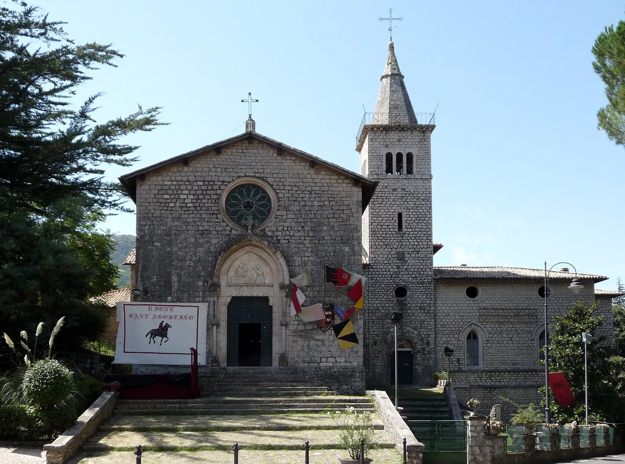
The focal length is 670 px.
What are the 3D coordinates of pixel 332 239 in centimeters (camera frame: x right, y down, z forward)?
(67, 25, 2198)

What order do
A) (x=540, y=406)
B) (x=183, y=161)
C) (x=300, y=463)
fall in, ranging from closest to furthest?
1. (x=300, y=463)
2. (x=183, y=161)
3. (x=540, y=406)

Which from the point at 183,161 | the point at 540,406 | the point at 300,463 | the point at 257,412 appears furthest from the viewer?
the point at 540,406

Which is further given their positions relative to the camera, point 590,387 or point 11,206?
point 590,387

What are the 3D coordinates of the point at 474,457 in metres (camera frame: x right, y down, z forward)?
(4.27, 5.94, 17.58)

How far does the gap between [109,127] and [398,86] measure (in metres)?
16.7

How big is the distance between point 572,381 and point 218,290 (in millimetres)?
13878

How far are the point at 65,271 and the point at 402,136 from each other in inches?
750

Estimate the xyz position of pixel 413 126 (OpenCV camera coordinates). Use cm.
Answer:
(506, -527, 3338)

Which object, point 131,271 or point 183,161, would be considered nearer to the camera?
point 183,161

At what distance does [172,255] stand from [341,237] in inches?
218

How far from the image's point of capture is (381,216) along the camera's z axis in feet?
106

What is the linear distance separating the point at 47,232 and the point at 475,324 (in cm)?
1965

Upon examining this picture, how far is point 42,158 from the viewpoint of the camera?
69.7 feet

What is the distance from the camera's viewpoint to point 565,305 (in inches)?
1246

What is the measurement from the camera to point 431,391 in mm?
28297

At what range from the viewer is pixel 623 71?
18641 millimetres

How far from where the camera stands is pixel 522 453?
18.8 m

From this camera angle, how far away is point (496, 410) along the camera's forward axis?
18.6m

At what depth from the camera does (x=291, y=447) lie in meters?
15.4

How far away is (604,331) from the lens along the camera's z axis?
104 ft

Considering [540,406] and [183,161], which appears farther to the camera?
[540,406]

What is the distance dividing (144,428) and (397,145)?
824 inches
